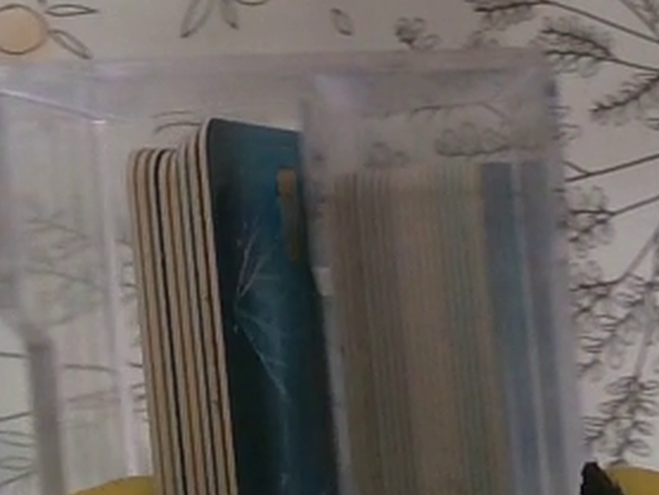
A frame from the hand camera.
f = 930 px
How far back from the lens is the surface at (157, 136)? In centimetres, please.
~14.8 centimetres
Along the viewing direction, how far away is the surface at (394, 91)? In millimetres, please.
~157 millimetres
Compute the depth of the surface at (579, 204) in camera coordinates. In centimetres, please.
~16.6 centimetres
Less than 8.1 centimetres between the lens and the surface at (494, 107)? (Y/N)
N
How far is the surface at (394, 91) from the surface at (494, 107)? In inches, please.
~0.7 inches
